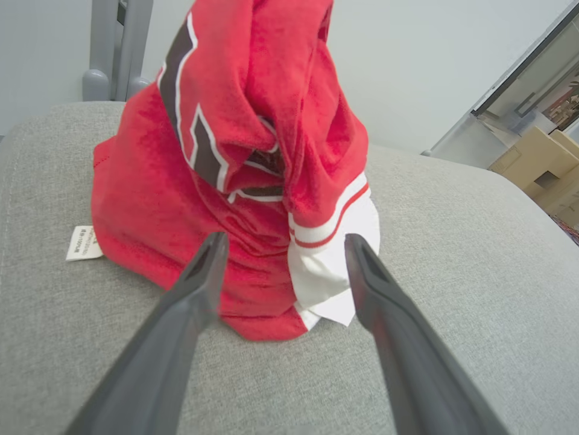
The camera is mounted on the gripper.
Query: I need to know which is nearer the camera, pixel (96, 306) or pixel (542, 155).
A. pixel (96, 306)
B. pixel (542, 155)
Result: A.
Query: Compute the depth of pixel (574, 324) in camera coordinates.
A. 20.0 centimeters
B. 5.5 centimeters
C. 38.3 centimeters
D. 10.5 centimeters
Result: C.
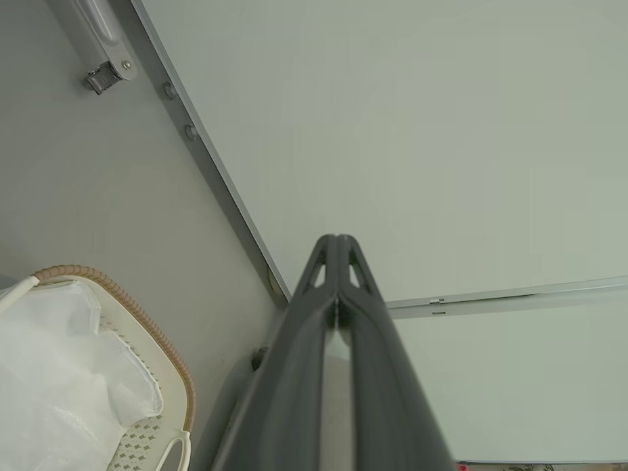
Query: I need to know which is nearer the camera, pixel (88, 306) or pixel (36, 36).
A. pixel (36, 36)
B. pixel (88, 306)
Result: B.
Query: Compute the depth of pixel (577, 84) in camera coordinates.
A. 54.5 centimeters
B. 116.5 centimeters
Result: A.
